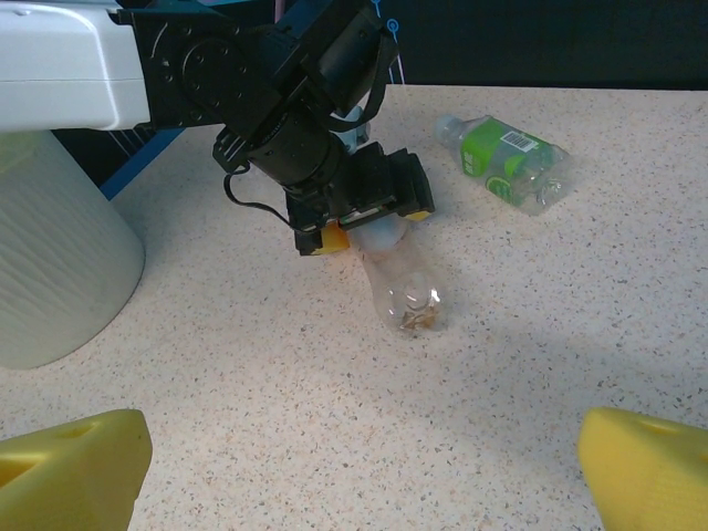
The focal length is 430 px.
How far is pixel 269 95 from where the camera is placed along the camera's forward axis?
0.261 m

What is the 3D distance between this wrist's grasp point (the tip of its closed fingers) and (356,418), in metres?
0.269

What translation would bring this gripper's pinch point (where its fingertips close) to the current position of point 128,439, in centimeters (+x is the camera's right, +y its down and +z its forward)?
(-4.7, 0.0, -0.6)

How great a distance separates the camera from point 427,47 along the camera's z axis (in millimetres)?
596

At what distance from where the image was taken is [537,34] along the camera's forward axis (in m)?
0.517

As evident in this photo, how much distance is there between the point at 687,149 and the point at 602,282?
188 millimetres

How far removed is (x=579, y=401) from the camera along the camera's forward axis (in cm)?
31.1

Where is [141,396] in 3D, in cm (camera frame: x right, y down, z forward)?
(-21.1, 12.4, 42.2)

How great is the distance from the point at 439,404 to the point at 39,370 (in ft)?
1.476

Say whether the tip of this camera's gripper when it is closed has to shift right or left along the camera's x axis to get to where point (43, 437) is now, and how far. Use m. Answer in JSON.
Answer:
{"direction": "left", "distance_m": 0.057}

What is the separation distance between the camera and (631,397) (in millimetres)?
303

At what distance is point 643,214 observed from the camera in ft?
1.294

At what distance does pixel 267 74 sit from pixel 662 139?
414mm

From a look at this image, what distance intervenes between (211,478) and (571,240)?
37.6 centimetres

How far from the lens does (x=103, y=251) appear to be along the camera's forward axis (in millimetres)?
483

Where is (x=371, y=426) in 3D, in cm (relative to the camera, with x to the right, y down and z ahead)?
(1.2, 12.4, 34.1)

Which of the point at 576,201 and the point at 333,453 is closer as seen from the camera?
the point at 333,453

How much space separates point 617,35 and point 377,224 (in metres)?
0.354

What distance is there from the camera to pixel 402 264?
1.355 feet

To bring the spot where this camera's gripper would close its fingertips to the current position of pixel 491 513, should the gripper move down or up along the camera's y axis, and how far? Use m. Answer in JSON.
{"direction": "down", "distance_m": 0.126}

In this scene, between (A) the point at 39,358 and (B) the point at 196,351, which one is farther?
(A) the point at 39,358

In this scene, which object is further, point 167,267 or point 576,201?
point 167,267

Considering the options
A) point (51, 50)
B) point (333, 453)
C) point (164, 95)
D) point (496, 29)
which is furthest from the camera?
point (496, 29)

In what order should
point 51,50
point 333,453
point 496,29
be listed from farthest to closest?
point 496,29 → point 333,453 → point 51,50

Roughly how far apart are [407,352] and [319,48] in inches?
9.59

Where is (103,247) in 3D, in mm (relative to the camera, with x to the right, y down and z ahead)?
(-283, -26, 483)

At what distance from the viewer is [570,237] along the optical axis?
1.313 feet
